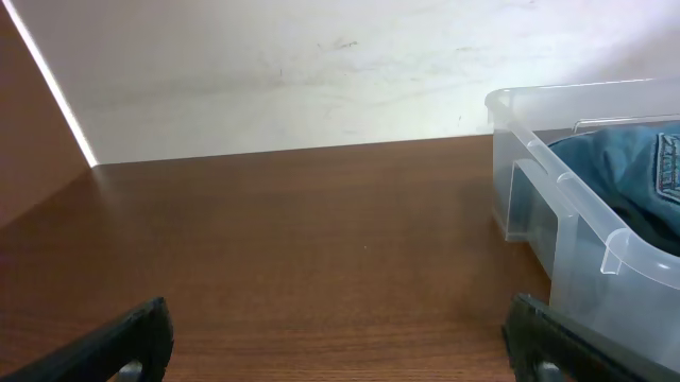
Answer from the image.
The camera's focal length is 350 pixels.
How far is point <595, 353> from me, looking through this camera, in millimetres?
63
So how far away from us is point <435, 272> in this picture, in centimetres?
33.3
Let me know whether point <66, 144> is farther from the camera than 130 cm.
No.
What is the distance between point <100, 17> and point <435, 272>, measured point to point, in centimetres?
63.3
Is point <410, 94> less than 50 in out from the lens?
Yes.
